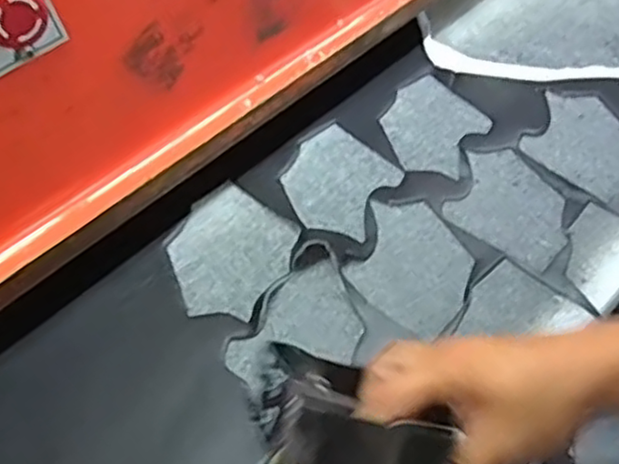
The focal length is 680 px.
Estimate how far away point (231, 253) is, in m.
0.583
